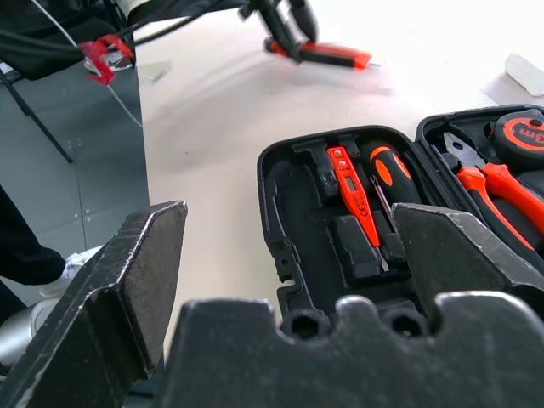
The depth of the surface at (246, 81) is 40.0 cm.
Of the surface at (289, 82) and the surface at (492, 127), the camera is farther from the surface at (289, 82).
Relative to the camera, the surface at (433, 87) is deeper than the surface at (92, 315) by 31.5 cm.
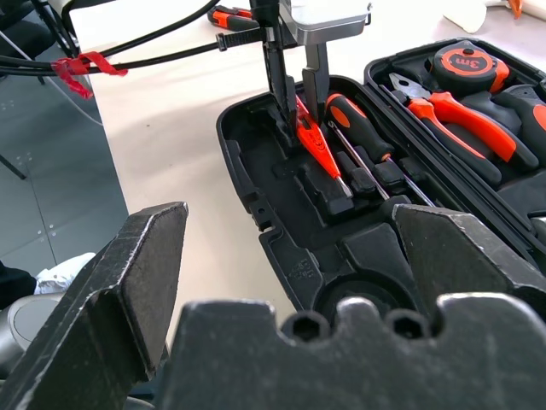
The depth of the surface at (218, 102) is 33.9 cm.
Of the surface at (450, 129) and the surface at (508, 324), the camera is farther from the surface at (450, 129).
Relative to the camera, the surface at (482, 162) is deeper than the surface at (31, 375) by 18.9 cm.
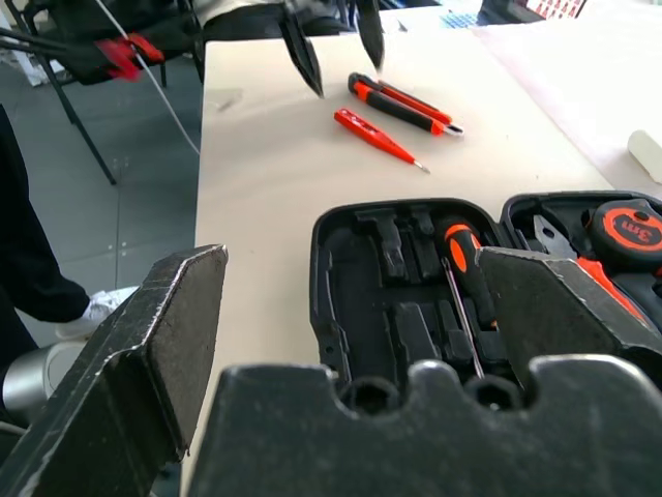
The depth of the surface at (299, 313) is 27.8 cm.
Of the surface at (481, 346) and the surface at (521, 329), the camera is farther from the surface at (481, 346).
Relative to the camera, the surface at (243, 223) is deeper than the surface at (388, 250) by 4.6 cm.
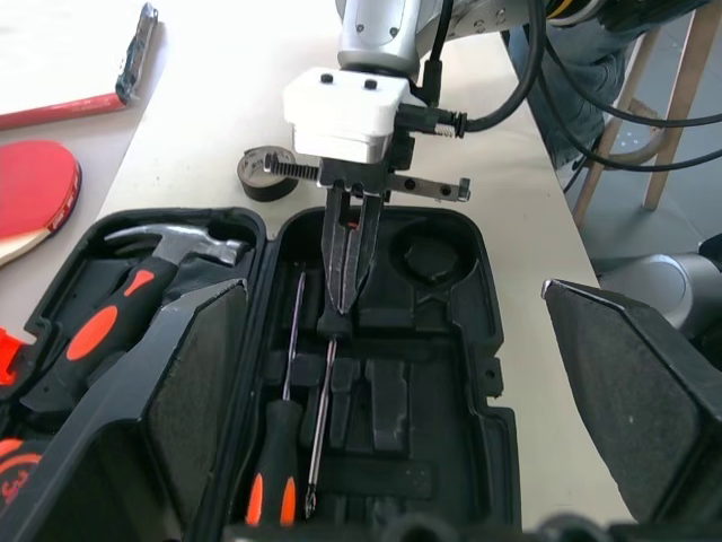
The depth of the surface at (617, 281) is 40.1 cm.
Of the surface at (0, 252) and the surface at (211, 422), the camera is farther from the surface at (0, 252).
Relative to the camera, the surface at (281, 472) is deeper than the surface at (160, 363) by 14.4 cm.
